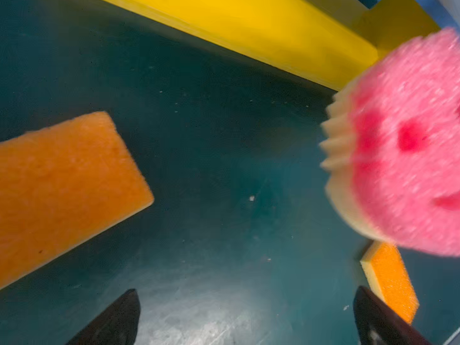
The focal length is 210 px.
Is the claim 'the orange sponge at (39, 191) is not on the left side of the photo' correct? no
If you stuck a marker halfway between the pink smiley sponge at (420, 163) and the orange sponge at (39, 191), which side of the marker would the pink smiley sponge at (420, 163) be on, left or right? right
